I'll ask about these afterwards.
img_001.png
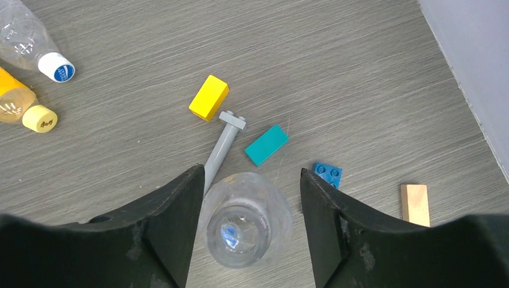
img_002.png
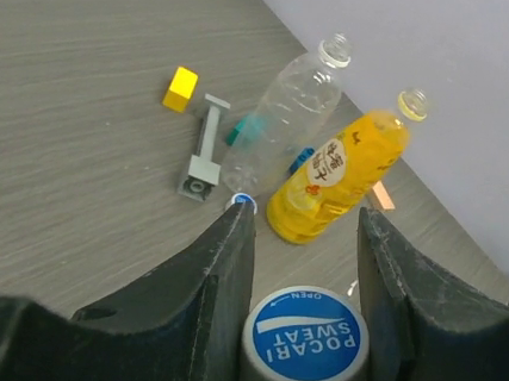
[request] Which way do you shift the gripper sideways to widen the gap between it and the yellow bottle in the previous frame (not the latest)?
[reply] Right
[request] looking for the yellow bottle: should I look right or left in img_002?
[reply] Right
